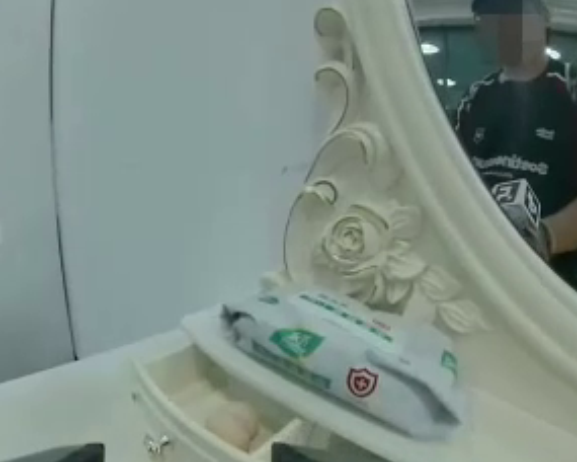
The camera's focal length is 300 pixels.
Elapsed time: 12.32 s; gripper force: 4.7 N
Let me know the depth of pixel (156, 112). 0.543 meters
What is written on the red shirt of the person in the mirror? The shirt is black, not red; its lettering appears reversed.
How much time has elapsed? 12.32 s
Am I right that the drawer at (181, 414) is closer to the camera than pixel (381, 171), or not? Yes
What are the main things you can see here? Wipes pack, open drawer, pale object inside, carved mirror frame, reflected person
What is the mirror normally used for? It is used for looking at your own reflection, such as when grooming or dressing.
